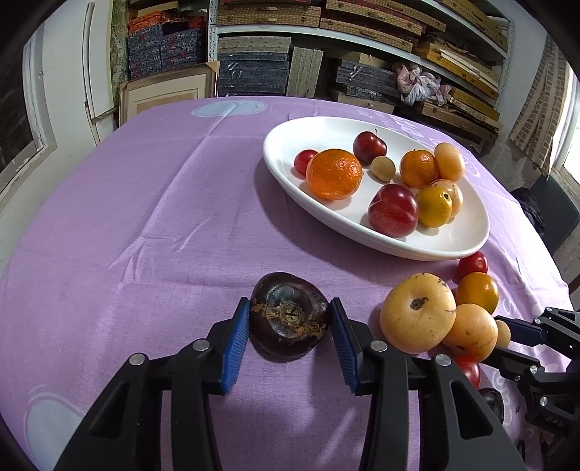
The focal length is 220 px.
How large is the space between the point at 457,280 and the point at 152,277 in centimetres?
24.5

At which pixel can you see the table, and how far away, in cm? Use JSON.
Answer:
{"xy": [145, 203], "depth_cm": 18.3}

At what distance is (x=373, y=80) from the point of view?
93.9cm

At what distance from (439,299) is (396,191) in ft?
0.269

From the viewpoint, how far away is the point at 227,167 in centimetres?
23.0

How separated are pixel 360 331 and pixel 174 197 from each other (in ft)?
0.638

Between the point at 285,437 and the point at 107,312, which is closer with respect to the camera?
the point at 285,437

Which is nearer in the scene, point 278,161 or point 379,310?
point 379,310

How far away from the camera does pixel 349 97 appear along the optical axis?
102.0cm

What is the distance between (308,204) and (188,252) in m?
0.093

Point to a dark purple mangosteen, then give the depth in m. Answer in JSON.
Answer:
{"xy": [290, 315], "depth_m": 0.109}

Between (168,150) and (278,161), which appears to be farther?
(168,150)

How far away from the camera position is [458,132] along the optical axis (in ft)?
3.299

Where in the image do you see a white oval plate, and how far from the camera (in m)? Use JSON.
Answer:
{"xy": [453, 239], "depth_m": 0.172}

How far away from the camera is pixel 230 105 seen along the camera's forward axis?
41.5 centimetres

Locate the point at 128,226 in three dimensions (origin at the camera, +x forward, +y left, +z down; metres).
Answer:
(0.162, 0.146, -0.018)

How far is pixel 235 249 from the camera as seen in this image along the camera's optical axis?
0.158 metres

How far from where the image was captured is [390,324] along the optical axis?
4.20 inches

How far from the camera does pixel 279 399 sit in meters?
0.097

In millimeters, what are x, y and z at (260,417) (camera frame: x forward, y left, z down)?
(89, 15, 88)
